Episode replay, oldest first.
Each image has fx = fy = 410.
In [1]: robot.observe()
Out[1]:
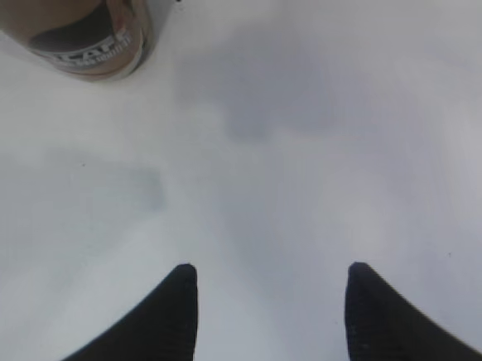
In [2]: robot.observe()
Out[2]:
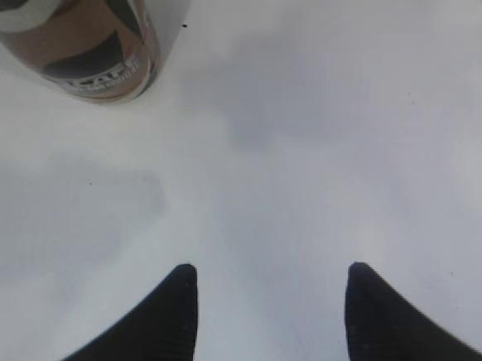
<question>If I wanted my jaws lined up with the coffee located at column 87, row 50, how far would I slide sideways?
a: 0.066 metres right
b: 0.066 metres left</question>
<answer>b: 0.066 metres left</answer>
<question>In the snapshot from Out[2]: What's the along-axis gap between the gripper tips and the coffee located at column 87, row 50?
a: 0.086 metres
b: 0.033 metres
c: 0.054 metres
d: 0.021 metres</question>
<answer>c: 0.054 metres</answer>
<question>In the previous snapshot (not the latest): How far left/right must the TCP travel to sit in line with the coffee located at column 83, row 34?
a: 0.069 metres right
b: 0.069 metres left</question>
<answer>b: 0.069 metres left</answer>
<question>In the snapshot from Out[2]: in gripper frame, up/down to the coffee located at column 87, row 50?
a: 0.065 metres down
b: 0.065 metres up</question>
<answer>b: 0.065 metres up</answer>
